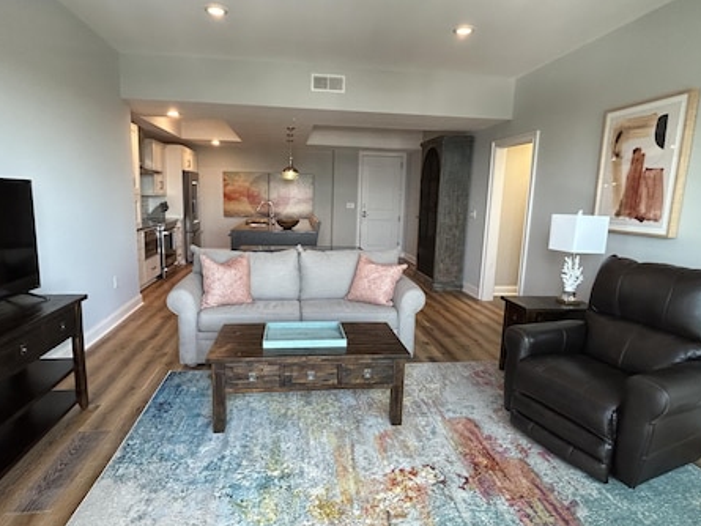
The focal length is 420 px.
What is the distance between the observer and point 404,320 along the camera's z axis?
329 centimetres

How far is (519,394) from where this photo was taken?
2.42 metres

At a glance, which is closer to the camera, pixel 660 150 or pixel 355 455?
pixel 355 455

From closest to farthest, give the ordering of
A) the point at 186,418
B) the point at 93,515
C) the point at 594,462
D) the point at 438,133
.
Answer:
the point at 93,515 < the point at 594,462 < the point at 186,418 < the point at 438,133

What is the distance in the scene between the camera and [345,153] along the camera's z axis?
855cm

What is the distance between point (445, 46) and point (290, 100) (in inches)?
62.2

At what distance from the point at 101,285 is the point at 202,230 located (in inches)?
191

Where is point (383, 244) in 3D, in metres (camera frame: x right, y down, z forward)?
(0.70, -0.39, 9.03)

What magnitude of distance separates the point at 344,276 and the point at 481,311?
2247 millimetres

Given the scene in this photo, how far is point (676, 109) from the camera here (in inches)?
110

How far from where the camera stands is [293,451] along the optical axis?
2.21m

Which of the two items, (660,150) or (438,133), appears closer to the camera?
(660,150)

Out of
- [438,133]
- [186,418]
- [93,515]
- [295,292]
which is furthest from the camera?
[438,133]

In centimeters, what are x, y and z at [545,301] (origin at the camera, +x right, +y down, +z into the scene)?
(148, 29, 321)

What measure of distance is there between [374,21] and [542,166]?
7.34ft

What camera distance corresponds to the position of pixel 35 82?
2816 millimetres

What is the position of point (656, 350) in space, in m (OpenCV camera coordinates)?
(1.62, 0.46, 2.26)

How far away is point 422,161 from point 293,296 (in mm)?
4199

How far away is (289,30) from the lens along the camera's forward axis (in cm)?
344

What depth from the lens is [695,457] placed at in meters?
2.15

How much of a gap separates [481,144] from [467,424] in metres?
4.08

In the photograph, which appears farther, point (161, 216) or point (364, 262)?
point (161, 216)

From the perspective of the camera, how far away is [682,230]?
2.78 metres
